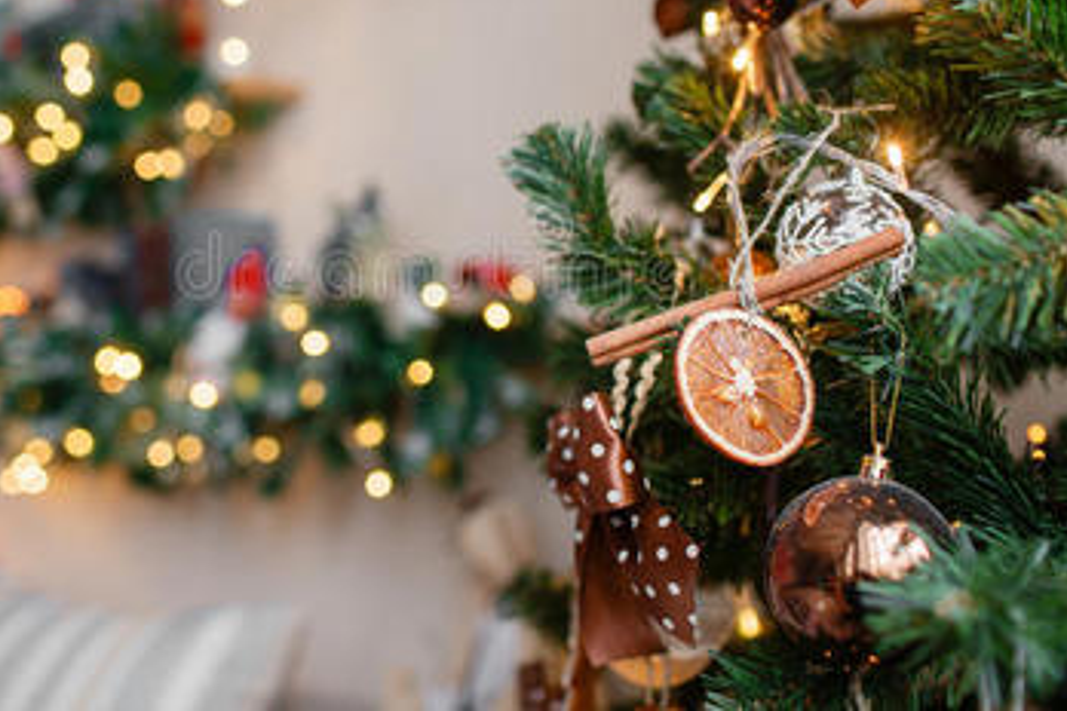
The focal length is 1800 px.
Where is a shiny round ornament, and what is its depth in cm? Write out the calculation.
Location: (844, 553)
Opposite edges: (774, 614), (915, 491)
Apparent size = √((915 - 774)² + (614 - 491)²) = 187 px
Real size ≈ 6.5 cm
Distance = focal length × real size / apparent size = 1800 × 6.5 / 187 = 62.6 cm
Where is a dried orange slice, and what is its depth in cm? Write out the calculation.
Location: (746, 387)
Opposite edges: (703, 317), (786, 458)
Apparent size = √((786 - 703)² + (458 - 317)²) = 164 px
Real size ≈ 5.9 cm
Distance = focal length × real size / apparent size = 1800 × 5.9 / 164 = 64.8 cm
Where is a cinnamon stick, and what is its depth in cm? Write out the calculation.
Location: (764, 292)
Opposite edges: (587, 350), (902, 240)
Apparent size = √((902 - 587)² + (350 - 240)²) = 334 px
Real size ≈ 12.4 cm
Distance = focal length × real size / apparent size = 1800 × 12.4 / 334 = 66.8 cm
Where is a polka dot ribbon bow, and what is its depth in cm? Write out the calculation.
Location: (620, 540)
Opposite edges: (581, 403), (654, 651)
Apparent size = √((654 - 581)² + (651 - 403)²) = 259 px
Real size ≈ 10.2 cm
Distance = focal length × real size / apparent size = 1800 × 10.2 / 259 = 70.9 cm
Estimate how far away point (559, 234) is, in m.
0.76
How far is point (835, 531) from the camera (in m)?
0.63
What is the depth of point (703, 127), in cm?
78.1
